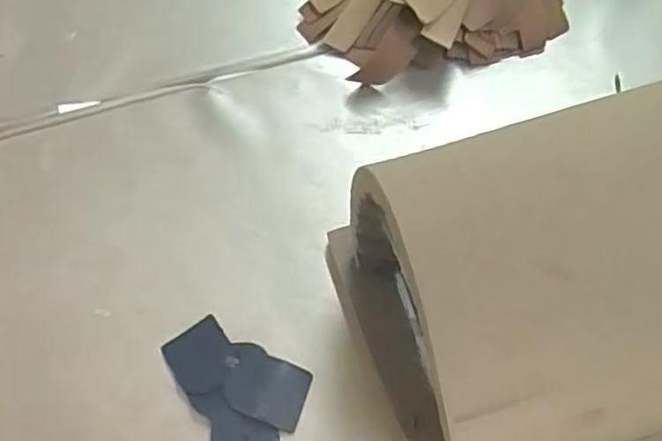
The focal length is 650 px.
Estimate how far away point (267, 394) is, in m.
0.275
